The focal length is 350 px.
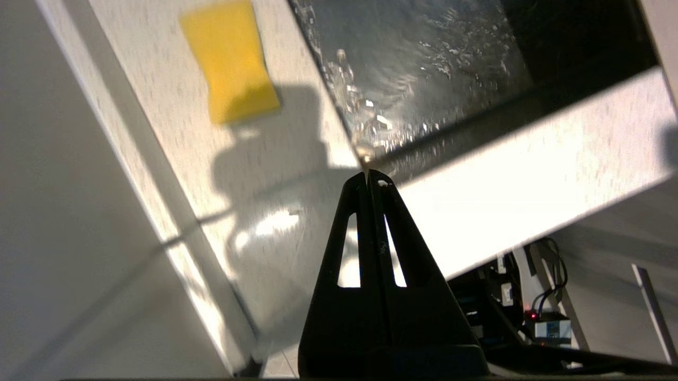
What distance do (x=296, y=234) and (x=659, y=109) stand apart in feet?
1.20

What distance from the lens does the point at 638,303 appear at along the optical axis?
87.2cm

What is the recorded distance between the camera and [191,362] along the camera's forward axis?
248mm

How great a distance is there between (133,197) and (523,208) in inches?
13.37

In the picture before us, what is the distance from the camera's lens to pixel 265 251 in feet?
1.05

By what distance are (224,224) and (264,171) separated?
62 millimetres

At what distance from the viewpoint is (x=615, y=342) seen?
1041mm

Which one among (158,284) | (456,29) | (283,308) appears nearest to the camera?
(158,284)

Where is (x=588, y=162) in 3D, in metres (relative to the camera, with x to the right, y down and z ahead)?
(0.237, -0.031, 0.327)

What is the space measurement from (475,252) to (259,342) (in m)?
0.23

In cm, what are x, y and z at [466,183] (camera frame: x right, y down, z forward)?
(11.8, -1.0, 32.4)

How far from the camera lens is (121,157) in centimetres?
26.2

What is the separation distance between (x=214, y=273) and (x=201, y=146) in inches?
4.47

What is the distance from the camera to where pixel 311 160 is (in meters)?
0.31

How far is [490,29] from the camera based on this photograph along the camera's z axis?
57.3 cm

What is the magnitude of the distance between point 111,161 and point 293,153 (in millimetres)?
141

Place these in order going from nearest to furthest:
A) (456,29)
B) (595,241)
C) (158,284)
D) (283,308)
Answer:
(158,284)
(283,308)
(456,29)
(595,241)

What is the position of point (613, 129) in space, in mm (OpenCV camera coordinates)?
(260, -63, 326)

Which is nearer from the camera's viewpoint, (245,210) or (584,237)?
(245,210)

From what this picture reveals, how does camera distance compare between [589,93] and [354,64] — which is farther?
[354,64]

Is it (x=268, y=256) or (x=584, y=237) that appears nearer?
(x=268, y=256)

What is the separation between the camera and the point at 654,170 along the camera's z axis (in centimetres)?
33.3

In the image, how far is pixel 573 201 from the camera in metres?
0.33
